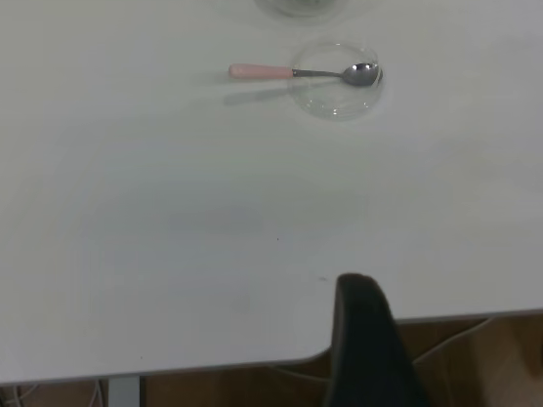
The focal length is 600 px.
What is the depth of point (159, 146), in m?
0.534
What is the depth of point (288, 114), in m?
0.548
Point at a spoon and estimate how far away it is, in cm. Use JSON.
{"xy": [359, 74], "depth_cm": 56.0}
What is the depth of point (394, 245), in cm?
49.1
